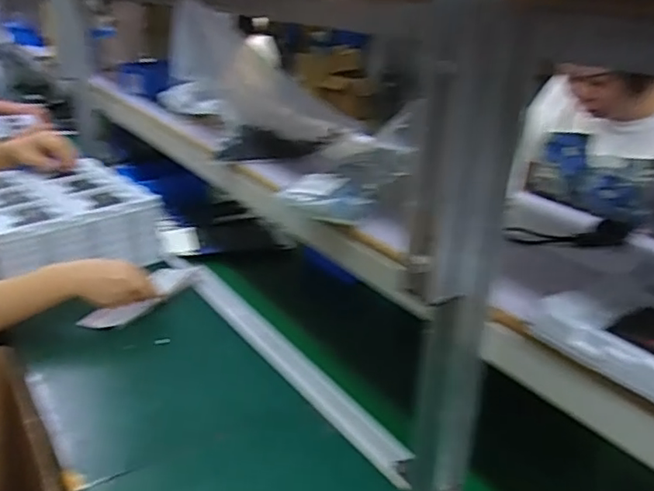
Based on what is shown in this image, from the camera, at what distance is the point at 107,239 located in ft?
3.336

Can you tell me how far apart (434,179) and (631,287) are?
0.229 m

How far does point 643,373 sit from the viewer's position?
44.6cm

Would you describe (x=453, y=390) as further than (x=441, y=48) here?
Yes

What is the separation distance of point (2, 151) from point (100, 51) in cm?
45.1

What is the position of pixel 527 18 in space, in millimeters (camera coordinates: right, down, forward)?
(144, -164, 446)

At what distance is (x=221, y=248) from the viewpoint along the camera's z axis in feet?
3.719

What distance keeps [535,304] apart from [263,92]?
1.999 feet

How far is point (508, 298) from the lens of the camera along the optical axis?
1.770 feet

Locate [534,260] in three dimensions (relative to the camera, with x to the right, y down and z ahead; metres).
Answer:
(0.207, 0.015, 0.617)

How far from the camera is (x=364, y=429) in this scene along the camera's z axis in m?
0.728

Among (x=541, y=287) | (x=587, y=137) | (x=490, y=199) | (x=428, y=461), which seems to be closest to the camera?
(x=490, y=199)

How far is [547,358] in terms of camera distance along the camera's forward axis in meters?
0.521

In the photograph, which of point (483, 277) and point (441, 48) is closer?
point (441, 48)

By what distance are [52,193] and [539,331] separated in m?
0.893

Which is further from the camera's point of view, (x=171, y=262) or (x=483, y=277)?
(x=171, y=262)

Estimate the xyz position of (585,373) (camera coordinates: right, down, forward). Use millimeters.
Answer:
(204, 101, 492)

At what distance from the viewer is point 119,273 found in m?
0.869

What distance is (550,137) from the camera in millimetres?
1305

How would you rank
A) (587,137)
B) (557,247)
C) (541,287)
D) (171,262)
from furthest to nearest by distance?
(587,137)
(171,262)
(557,247)
(541,287)

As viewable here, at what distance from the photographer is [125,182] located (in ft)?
3.713

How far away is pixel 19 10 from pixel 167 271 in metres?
1.652

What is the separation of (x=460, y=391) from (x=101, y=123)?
1.194 m
